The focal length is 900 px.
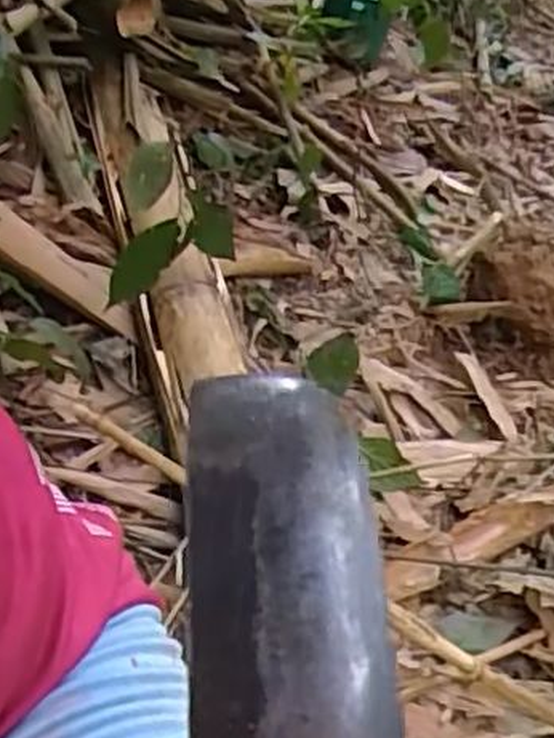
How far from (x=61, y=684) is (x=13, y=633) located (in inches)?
1.00

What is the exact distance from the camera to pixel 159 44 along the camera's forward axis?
48.89 inches

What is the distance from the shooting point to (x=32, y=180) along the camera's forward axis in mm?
1058

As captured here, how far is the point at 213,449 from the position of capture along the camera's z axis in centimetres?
18.1

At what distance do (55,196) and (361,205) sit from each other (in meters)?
0.403

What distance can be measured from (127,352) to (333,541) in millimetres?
765

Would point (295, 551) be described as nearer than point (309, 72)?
Yes

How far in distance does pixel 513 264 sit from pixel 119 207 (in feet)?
1.511

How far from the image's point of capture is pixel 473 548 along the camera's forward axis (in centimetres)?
83.9

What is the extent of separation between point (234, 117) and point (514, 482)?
664mm

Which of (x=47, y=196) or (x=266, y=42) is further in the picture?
(x=266, y=42)

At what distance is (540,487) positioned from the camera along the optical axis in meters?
0.887

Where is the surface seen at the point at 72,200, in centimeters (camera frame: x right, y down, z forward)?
(-22.2, -18.4, 99.1)

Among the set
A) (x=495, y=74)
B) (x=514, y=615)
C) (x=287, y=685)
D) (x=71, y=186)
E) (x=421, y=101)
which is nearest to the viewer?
(x=287, y=685)

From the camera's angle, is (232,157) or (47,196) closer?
(47,196)

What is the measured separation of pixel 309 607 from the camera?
6.03 inches

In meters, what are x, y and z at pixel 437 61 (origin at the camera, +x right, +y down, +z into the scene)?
(0.323, -0.618, 1.765)

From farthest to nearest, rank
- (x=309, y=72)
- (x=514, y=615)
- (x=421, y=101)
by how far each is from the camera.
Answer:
(x=421, y=101)
(x=309, y=72)
(x=514, y=615)

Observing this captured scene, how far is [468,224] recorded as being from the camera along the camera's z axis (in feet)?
4.221

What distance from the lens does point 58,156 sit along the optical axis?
1.059 metres

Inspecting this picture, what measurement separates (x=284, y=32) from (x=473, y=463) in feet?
2.807

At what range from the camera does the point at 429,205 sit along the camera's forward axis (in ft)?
4.227

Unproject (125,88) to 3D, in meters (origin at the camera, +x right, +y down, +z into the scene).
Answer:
(-0.198, -0.368, 1.180)
